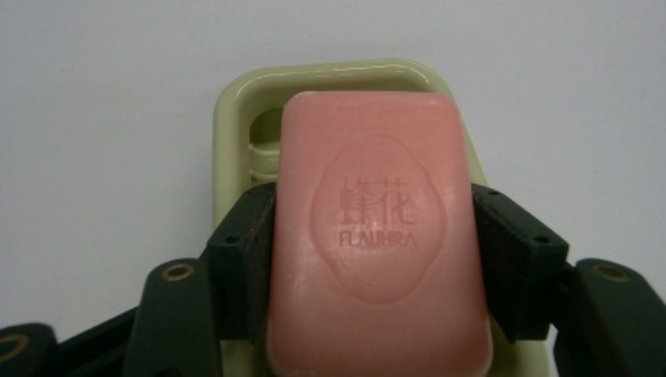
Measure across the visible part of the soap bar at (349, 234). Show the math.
True size ≈ 4.8 cm
Edges: (275, 234), (475, 234)
Apparent size = 475 - 275 = 200 px
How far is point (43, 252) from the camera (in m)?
0.125
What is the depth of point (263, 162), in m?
0.125
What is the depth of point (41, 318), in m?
0.116
